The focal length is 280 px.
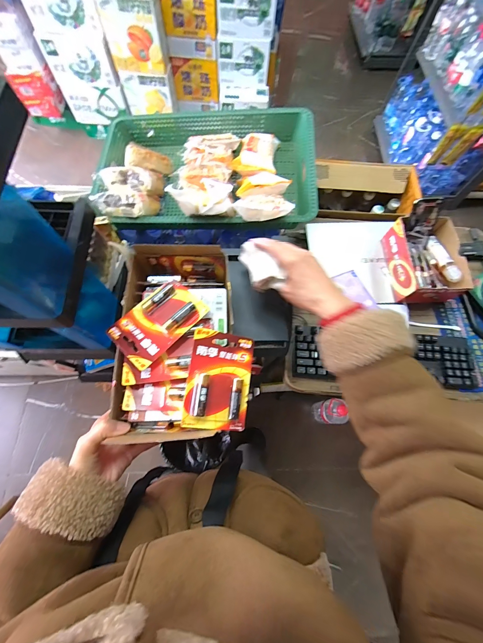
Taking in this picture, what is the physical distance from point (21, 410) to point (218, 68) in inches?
74.23

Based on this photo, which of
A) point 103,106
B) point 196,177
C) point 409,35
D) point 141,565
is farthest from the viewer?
point 409,35

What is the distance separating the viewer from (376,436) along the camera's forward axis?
0.32 m

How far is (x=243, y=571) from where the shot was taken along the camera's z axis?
20.0 cm

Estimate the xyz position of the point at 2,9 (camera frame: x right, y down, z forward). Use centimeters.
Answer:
(-98.4, -129.0, 114.8)

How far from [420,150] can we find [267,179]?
135.2 centimetres

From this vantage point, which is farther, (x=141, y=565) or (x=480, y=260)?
(x=480, y=260)

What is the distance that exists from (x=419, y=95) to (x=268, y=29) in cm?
88.7

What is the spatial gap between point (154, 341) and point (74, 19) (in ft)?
5.48

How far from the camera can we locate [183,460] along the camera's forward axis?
1.01 m

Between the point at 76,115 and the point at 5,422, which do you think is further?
the point at 76,115

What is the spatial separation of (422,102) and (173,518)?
2.06m

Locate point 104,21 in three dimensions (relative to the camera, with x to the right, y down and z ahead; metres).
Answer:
(-0.585, -1.284, 1.189)

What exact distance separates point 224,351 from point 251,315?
14.5 cm

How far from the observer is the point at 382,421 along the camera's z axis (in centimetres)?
31.0

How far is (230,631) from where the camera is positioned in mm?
173

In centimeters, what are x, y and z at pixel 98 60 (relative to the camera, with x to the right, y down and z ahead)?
(-67.9, -123.9, 132.0)

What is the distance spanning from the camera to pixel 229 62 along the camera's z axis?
54.64 inches

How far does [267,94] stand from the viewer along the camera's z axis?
148.5 centimetres

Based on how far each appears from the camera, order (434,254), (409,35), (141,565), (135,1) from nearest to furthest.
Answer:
(141,565) → (434,254) → (135,1) → (409,35)

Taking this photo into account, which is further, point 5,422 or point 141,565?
point 5,422

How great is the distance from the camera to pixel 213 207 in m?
0.60

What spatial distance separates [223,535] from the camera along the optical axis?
22.8 cm
